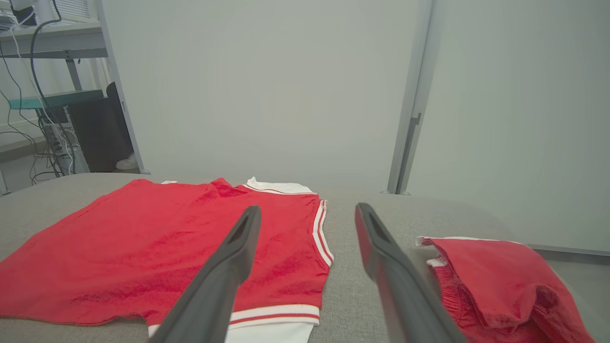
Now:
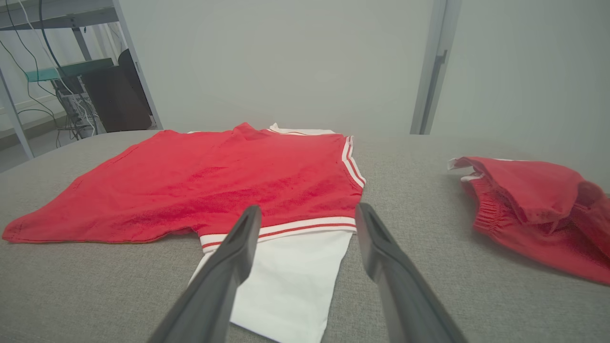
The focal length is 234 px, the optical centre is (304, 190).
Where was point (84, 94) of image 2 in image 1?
[66, 124]
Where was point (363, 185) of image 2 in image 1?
[330, 262]
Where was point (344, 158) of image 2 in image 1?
[315, 227]
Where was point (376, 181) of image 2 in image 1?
[345, 256]
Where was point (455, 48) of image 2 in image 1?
[428, 112]
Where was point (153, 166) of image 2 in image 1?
[117, 225]
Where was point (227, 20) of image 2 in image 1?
[216, 71]
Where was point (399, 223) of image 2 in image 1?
[364, 312]
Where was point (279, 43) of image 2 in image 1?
[265, 96]
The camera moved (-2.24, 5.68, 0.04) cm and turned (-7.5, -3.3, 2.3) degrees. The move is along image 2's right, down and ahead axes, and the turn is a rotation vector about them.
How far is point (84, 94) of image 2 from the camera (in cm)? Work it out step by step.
In image 1: (66, 124)
Lens distortion: too large to triangulate
Estimated depth ≈ 119.8 cm
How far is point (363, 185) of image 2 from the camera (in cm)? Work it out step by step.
In image 1: (330, 262)
Lens distortion: small
Corrected for the turn = (330, 262) rotated by (7.5, 3.3, -2.3) degrees = (345, 229)
Disparity in y = 229 − 185 = 44 px
Pixels from centre = 229 − 190 = 39 px
Depth = (focal length × move down − pixels from centre × move ahead) ÷ disparity = (234 × 5.68 − 39 × 0.04) ÷ 44 = (1329.12 − 1.56) ÷ 44 = 1327.56 ÷ 44 = 30.2 cm
